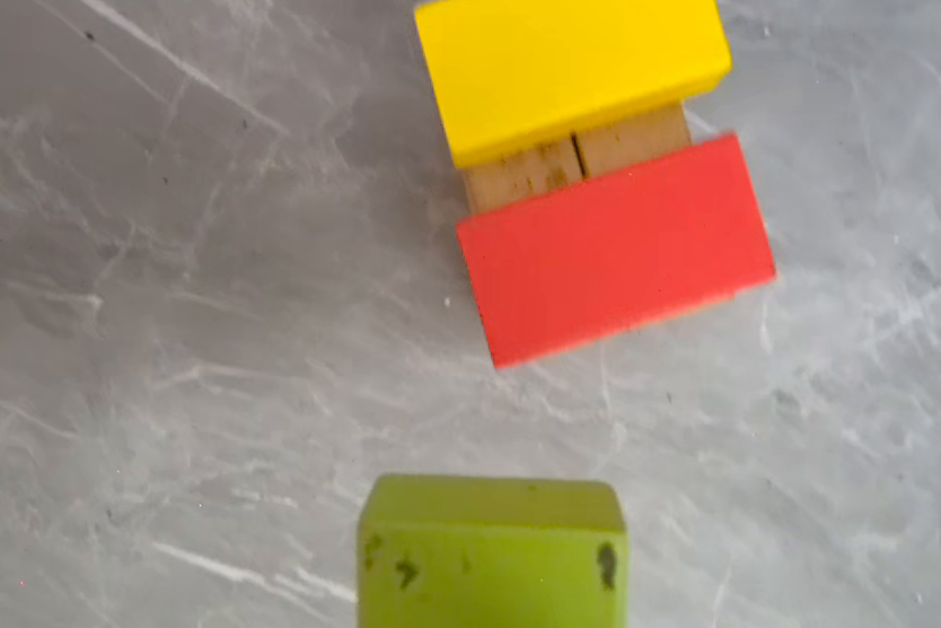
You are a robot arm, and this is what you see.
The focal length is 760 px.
Input: depth of the red block at column 616, row 253
Output: 152 mm.
Input: Depth-wise, the yellow wooden brick at column 570, row 45 or the lime green block at column 487, row 564: which comes first?
Output: The lime green block.
Input: how long is the red block at column 616, row 253 actually, not in the image
Output: 59 mm.
